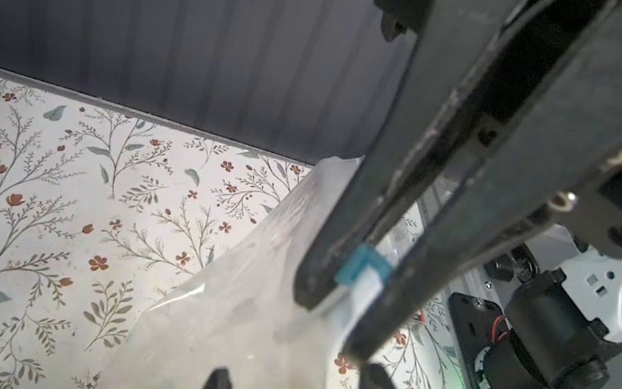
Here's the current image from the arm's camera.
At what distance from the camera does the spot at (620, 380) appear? Roughly 61.3 centimeters from the viewpoint.
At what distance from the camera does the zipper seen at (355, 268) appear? Roughly 9.1 centimeters from the viewpoint.
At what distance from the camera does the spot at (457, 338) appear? Roughly 54.8 centimeters from the viewpoint.
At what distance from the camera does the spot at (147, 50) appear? Roughly 59.8 centimeters from the viewpoint.
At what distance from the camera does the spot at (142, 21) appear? Roughly 57.1 centimeters from the viewpoint.
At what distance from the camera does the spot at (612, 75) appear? Roughly 8.3 centimeters from the viewpoint.
